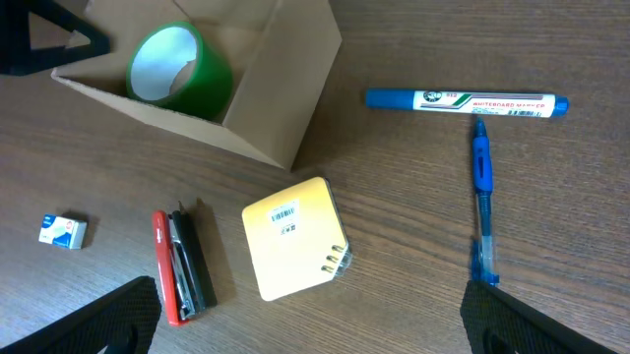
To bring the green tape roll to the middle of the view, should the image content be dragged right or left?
right
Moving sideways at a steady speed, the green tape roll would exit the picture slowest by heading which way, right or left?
right
